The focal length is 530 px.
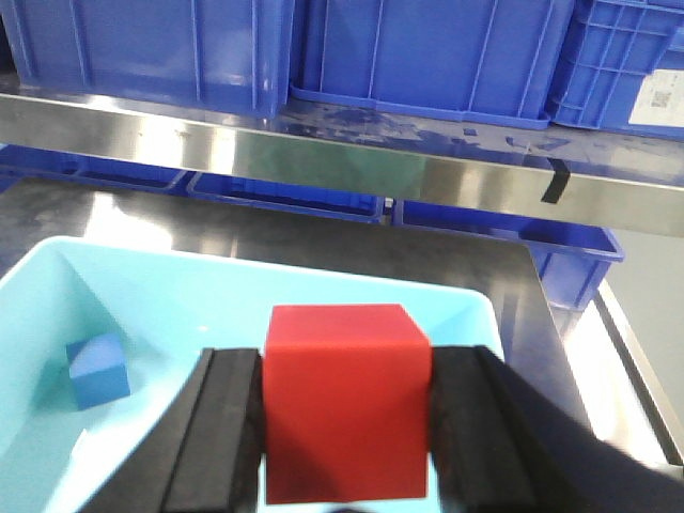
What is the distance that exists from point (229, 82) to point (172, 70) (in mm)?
65

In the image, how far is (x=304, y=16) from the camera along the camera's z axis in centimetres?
66.9

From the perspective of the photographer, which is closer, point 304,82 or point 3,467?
point 3,467

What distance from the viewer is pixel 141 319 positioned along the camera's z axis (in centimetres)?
40.2

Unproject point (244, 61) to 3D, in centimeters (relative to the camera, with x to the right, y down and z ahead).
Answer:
(-11.0, -19.9, 59.3)

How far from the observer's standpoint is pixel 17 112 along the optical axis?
0.571 metres

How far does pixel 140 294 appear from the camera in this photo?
0.390m

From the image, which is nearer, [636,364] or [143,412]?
[143,412]

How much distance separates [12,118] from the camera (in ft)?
1.884

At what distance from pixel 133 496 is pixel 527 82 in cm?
70.4

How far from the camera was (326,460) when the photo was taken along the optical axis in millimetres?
107

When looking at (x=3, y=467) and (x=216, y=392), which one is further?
(x=3, y=467)

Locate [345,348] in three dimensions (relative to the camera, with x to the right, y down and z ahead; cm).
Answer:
(0.1, 2.1, 10.1)

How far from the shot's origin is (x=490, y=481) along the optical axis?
72mm

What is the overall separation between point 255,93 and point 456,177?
249 mm

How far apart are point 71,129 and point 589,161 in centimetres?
57.3

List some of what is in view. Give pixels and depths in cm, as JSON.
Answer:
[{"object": "pale blue bin", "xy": [320, 280], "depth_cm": 37.1}, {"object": "red cube", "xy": [344, 406], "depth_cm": 10.4}, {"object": "small blue cube", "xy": [99, 372], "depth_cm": 36.0}]

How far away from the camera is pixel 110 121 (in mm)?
565
